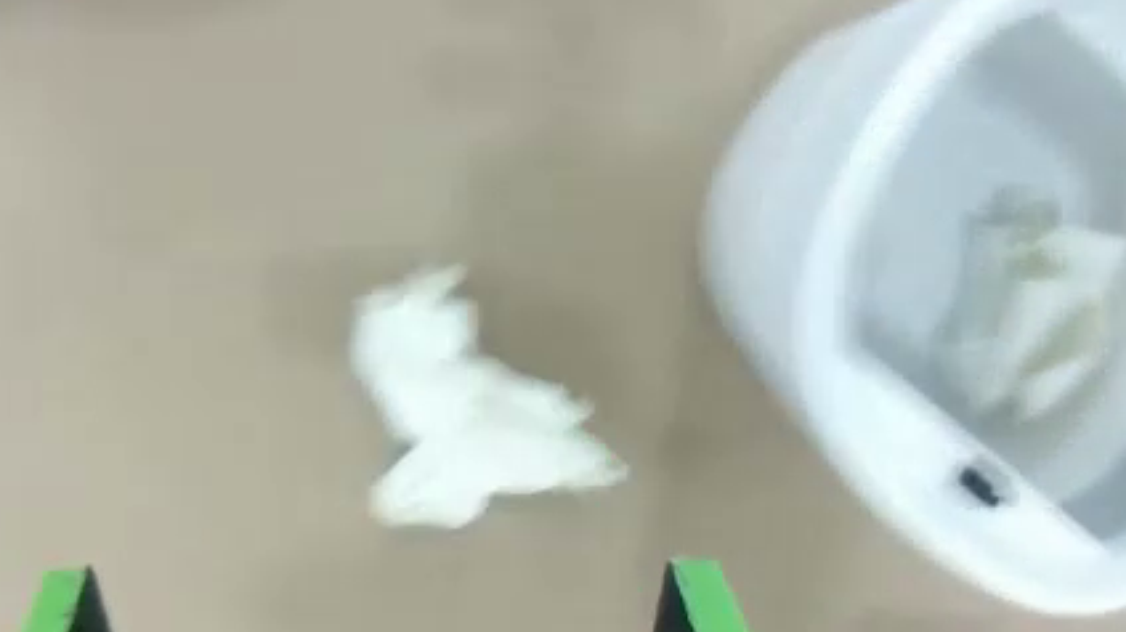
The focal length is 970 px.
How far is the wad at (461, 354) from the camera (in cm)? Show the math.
Actual size ≈ 7.7 cm
Edges: (439, 270), (500, 496)
Apparent size = √((500 − 439)² + (496 − 270)²) = 234 px
Distance = focal length × actual size ÷ apparent size = 970 × 7.7 ÷ 234 = 31.9 cm
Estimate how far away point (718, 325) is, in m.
0.316
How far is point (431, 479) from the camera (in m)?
0.317
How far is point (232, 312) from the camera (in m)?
0.332
